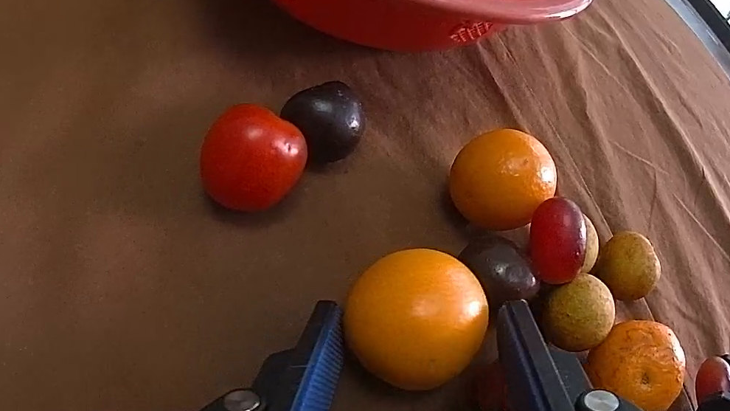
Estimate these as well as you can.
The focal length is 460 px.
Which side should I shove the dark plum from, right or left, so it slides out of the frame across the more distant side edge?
Right

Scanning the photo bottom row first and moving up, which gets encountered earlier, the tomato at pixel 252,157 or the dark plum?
The dark plum

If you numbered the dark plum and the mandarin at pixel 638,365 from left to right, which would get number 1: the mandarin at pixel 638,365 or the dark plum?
The dark plum

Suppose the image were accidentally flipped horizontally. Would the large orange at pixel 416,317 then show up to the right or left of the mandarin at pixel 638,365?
Right

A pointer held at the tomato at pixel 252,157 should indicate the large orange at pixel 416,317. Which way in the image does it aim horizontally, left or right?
Right

